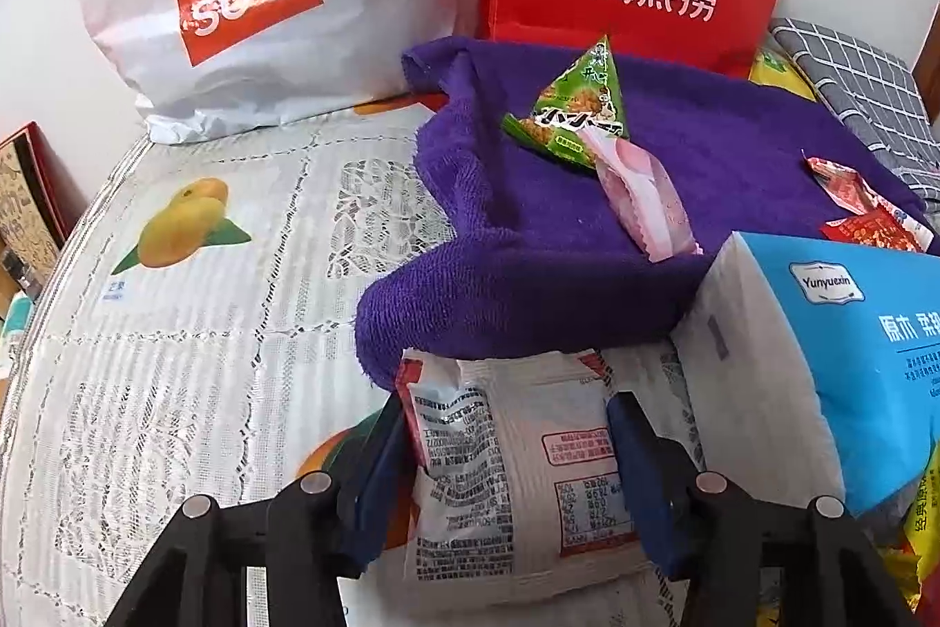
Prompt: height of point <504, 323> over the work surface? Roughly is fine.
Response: It's 2 cm up.

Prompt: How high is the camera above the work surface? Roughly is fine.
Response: It's 12 cm up.

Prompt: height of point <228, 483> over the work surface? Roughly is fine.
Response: Its height is 0 cm.

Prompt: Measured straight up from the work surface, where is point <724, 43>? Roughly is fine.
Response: Its height is 6 cm.

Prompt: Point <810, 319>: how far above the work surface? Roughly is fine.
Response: Its height is 6 cm.

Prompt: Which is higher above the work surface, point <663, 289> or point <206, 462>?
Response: It's point <663, 289>.

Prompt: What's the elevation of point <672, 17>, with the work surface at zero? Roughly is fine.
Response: Its height is 7 cm.

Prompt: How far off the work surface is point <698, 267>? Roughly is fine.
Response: Its height is 3 cm.

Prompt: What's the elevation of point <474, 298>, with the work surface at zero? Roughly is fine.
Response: Its height is 3 cm.

